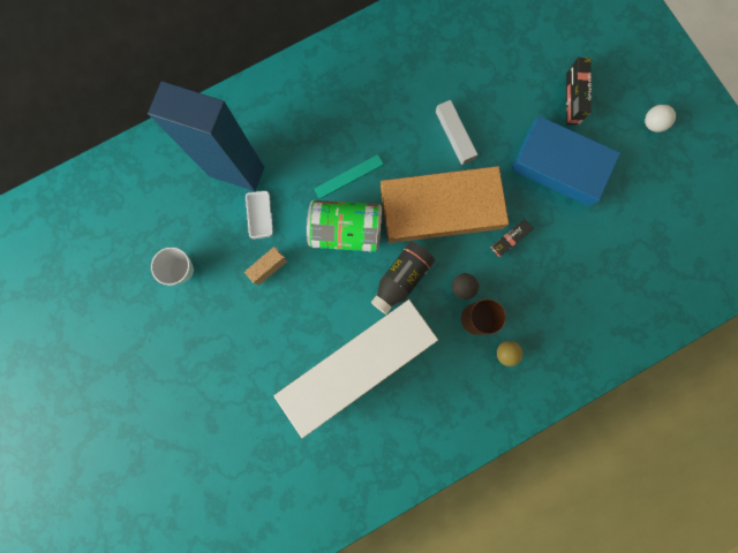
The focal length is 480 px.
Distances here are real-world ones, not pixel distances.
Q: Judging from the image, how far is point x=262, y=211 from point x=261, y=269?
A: 0.108 m
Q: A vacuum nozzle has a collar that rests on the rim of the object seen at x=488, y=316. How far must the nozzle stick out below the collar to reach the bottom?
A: 0.068 m
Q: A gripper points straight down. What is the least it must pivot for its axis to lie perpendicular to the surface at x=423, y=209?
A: 0°
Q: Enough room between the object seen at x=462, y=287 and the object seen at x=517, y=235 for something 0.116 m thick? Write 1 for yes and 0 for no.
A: 0
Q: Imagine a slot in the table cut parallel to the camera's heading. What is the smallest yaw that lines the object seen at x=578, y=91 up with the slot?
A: 4°
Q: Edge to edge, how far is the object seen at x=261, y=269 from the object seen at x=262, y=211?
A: 0.027 m
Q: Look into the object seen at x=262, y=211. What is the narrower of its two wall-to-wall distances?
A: 0.033 m
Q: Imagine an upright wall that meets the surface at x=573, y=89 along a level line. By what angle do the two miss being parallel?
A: 2°
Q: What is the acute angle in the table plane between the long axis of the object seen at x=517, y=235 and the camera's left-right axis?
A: 39°
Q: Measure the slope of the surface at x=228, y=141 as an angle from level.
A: 90°
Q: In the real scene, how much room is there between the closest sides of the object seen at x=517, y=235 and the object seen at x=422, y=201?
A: 0.010 m
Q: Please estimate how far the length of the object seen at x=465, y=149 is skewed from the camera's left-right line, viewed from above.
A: 66°
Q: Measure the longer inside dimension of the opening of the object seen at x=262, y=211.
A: 0.071 m
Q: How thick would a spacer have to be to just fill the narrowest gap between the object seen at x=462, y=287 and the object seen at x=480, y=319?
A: 0.008 m
